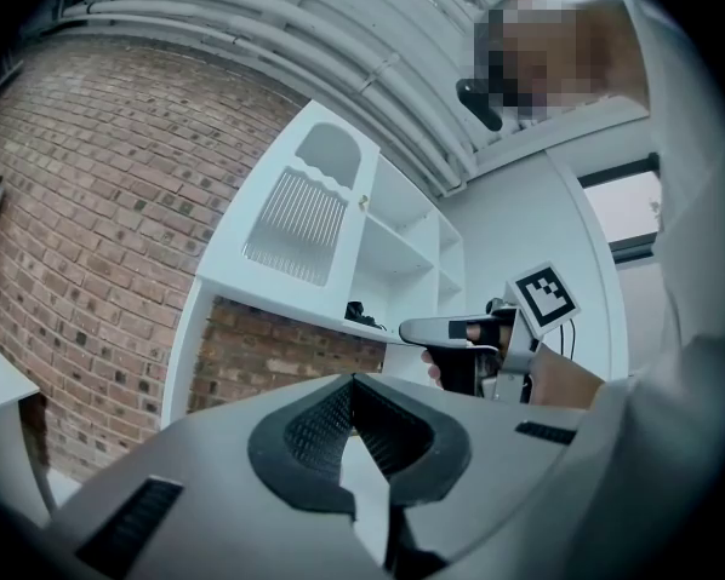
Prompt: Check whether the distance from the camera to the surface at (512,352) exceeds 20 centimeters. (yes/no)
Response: No

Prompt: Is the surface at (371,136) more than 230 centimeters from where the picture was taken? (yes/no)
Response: No

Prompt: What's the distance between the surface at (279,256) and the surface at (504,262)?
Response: Approx. 135.8 centimeters

